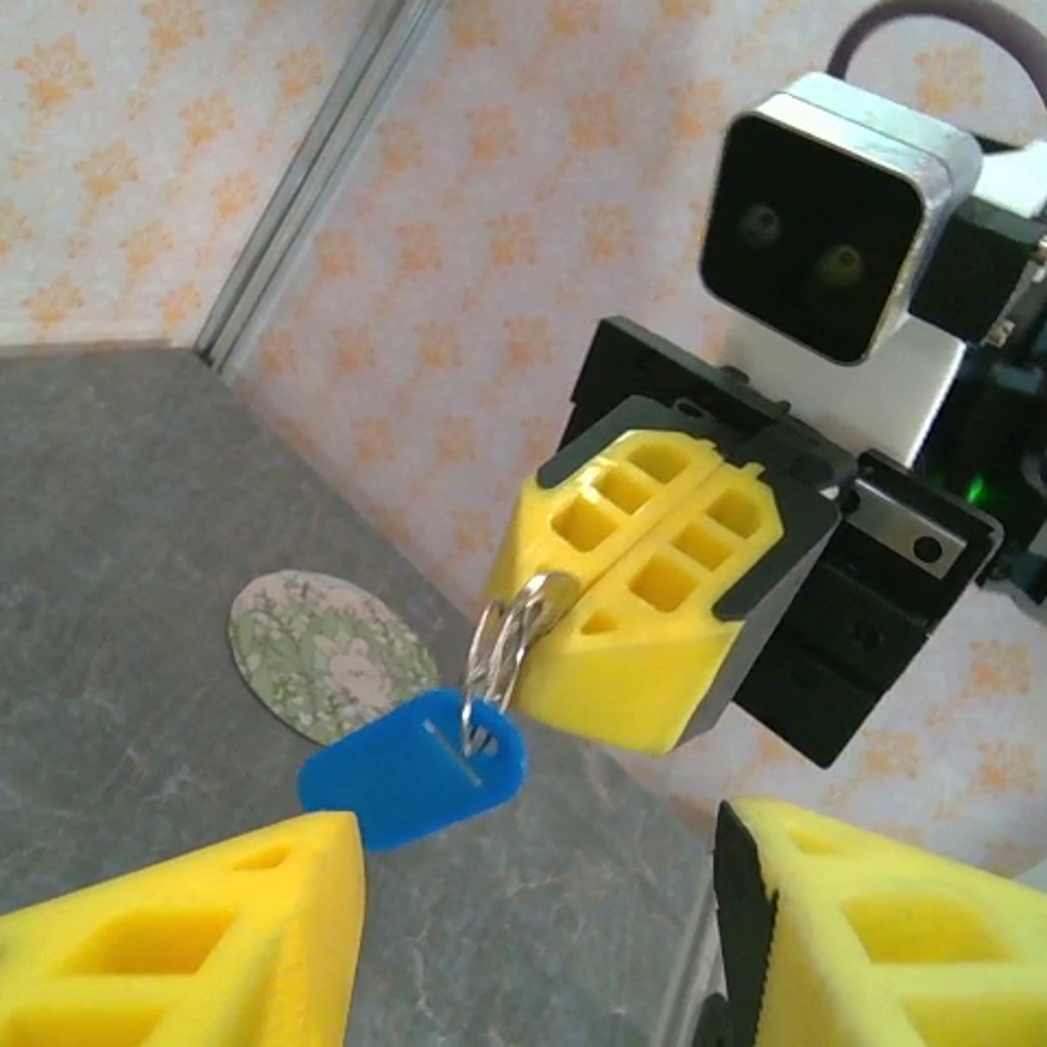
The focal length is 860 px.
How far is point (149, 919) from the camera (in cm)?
7.1
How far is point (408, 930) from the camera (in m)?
0.519
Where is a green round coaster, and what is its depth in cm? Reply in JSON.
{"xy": [326, 655], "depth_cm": 65.2}
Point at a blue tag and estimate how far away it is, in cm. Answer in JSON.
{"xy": [400, 773], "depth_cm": 13.2}
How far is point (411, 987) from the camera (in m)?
0.493
